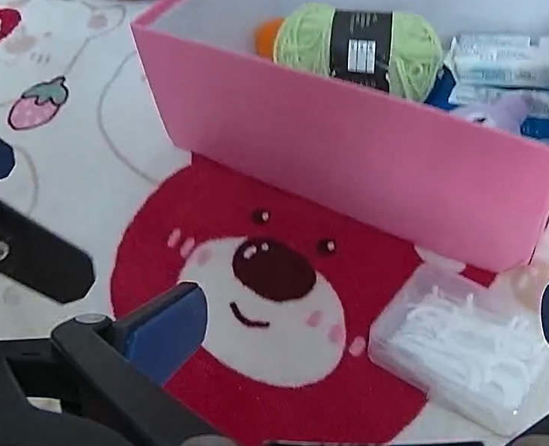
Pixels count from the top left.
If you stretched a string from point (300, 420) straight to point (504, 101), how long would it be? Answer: around 248 mm
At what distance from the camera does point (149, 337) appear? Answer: around 103 mm
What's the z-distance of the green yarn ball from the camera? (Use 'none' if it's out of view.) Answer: around 372 mm
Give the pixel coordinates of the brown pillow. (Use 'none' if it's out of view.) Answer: none
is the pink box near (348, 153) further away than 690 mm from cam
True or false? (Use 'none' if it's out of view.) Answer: false
